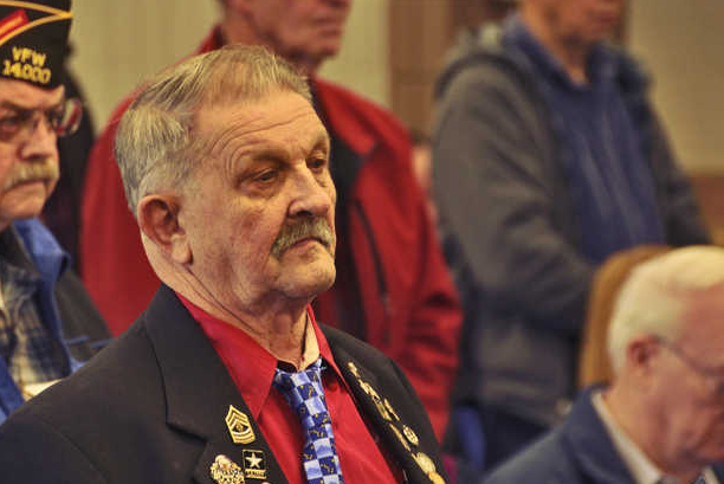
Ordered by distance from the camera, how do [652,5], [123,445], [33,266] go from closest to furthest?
[123,445] → [33,266] → [652,5]

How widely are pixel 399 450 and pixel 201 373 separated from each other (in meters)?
0.35

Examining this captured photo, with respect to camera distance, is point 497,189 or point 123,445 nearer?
point 123,445

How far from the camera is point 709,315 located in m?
6.16

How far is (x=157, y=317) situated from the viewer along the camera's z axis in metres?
4.00

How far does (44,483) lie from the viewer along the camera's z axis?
3.59m

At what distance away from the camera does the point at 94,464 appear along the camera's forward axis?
3.60 metres

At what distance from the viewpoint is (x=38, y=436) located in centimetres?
362

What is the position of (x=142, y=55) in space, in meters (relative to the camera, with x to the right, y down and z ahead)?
(-0.87, -0.74, 12.44)

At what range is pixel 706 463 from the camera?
20.1ft

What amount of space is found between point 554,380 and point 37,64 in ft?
9.27

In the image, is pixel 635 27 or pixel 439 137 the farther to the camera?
pixel 635 27

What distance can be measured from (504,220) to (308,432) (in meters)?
3.88

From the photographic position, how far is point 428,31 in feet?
42.8

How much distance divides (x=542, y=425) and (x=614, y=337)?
1.44 m

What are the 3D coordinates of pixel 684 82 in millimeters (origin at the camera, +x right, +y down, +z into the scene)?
(1548, -767, 15068)

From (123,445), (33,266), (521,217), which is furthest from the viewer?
(521,217)

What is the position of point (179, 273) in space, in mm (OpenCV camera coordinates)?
(-238, 42, 4074)

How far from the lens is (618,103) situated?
851 cm

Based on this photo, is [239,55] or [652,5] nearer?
[239,55]

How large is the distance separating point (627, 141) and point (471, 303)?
2.03 feet

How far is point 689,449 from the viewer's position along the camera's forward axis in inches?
239

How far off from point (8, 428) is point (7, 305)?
1.54 metres
